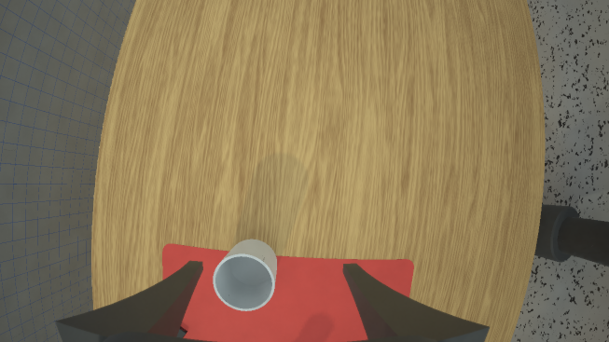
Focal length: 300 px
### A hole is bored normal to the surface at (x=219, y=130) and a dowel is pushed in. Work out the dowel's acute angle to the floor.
Around 90°

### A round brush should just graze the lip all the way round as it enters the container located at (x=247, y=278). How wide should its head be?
Around 5.4cm

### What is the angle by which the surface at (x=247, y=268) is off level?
Around 0°

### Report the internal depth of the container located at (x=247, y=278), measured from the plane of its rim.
Around 6.5cm

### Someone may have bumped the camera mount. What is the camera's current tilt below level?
Around 87°

